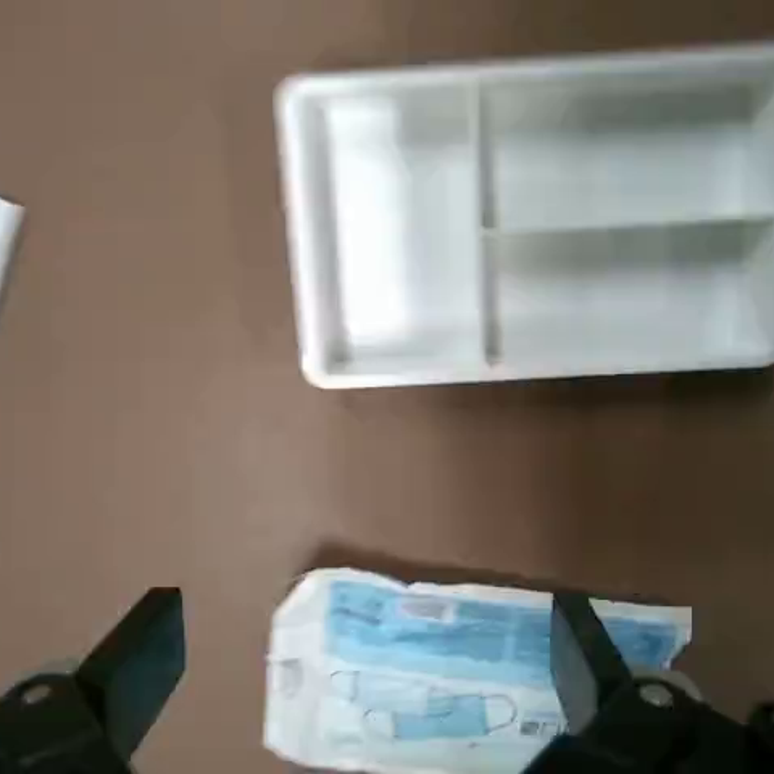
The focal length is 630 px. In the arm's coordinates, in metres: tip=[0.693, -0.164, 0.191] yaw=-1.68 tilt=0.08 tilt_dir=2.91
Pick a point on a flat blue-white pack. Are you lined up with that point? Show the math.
Flat blue-white pack: at (473, 665)
Where the gripper would land: (398, 412)
Gap right in the picture ≈ 0.043 m
Gap up in the picture ≈ -0.150 m
Picture right, in the arm's axes = (cos(yaw), sin(yaw)) = (cos(-1.68), sin(-1.68)) = (-0.109, -0.994)
Picture up, in the arm's axes = (-sin(yaw), cos(yaw)) = (0.994, -0.109)
Move = gap right · picture right + gap up · picture up = 0.043 · (-0.109, -0.994) + (-0.150) · (0.994, -0.109) = (-0.154, -0.026) m
Target = tip + move = (0.693, -0.164) + (-0.154, -0.026) = (0.539, -0.190) m
Length of the move = √((-0.154)² + (-0.026)²) = 0.156 m
Lined up (within 0.02 m)? 0.156 ≥ 0.02, so no
